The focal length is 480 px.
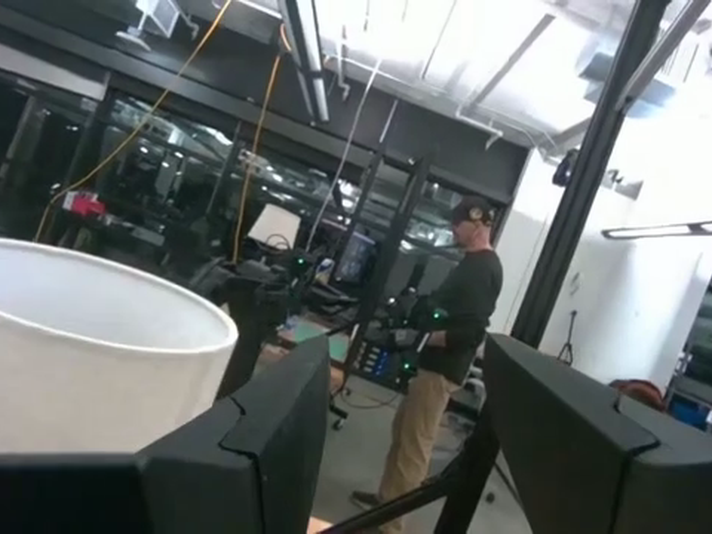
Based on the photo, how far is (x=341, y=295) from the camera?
348.7 cm

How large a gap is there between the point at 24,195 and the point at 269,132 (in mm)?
2302

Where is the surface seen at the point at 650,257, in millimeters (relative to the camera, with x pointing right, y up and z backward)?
(2840, 92, -4525)

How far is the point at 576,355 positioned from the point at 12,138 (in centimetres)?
564.7

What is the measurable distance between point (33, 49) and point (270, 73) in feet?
6.969

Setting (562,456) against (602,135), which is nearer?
(562,456)

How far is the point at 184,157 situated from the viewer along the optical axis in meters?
4.568

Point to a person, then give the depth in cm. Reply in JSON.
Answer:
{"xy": [448, 349], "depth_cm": 218.1}

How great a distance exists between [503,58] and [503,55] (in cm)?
4.4

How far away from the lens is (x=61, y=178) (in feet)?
14.693

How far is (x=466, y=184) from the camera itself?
487.7 cm

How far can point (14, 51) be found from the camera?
4.389 metres

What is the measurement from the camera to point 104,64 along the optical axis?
4.477 meters

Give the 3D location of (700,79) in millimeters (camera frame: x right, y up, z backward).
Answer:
(2026, 1102, -2745)

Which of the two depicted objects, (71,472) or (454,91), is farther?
(454,91)

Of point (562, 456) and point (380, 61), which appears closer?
point (562, 456)

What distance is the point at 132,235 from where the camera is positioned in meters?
4.541

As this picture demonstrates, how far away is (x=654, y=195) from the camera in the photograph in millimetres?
4151
